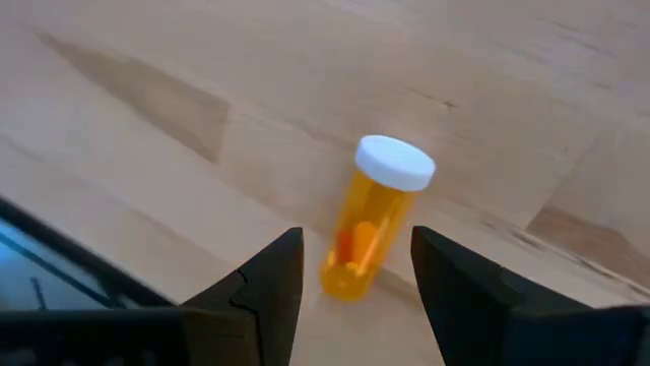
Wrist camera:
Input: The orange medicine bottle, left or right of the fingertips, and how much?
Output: 0.5 cm right
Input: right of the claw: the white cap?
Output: yes
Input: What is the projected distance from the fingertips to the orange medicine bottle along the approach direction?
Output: approximately 1.7 cm
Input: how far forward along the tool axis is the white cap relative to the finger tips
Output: approximately 1.0 cm
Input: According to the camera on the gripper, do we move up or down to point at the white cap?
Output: up
